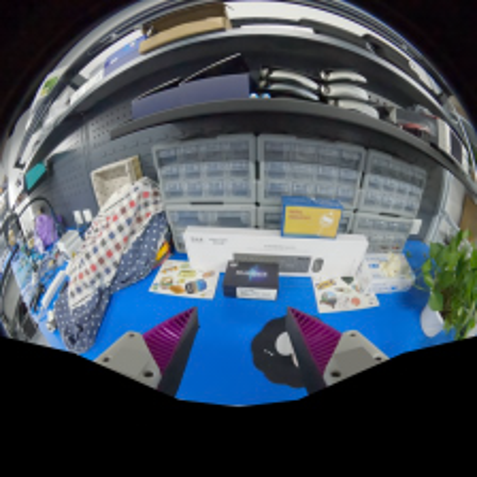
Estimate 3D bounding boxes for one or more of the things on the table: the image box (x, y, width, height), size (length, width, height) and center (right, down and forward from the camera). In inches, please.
1. small black box: [224, 262, 55, 38]; [5.6, 3.5, 2.2]; [1.5, 4.8, 19.8] in

